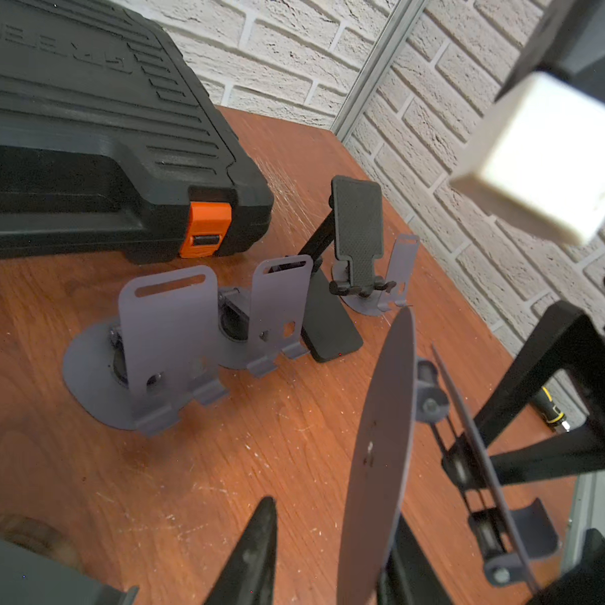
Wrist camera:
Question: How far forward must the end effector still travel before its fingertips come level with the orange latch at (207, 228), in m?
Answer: About 0.22 m along the axis.

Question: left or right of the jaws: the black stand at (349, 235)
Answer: The black stand at (349, 235)? right.

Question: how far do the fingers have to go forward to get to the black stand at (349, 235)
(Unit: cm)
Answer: About 23 cm, forward only.

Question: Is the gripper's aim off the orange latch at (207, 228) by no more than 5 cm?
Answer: no

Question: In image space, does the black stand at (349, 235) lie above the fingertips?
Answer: Yes.

